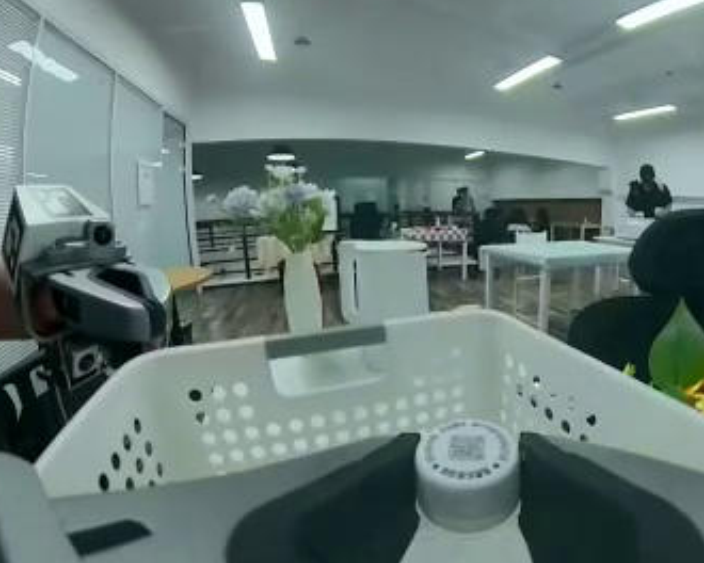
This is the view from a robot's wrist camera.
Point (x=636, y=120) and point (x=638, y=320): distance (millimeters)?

7275 mm.

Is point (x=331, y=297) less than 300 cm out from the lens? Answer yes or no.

No.

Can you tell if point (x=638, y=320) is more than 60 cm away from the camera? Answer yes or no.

No.

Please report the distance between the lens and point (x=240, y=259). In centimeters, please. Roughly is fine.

556 cm.

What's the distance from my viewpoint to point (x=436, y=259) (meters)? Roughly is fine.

5.44 m.

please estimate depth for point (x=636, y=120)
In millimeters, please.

4355 mm.

